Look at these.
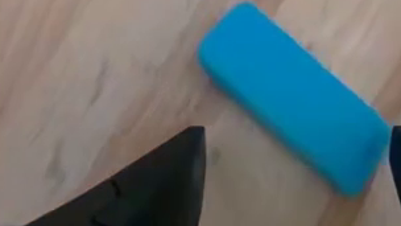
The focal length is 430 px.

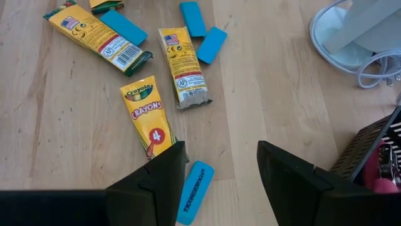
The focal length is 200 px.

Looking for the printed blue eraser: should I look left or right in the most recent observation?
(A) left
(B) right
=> A
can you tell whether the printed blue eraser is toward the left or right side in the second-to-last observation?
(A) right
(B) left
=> A
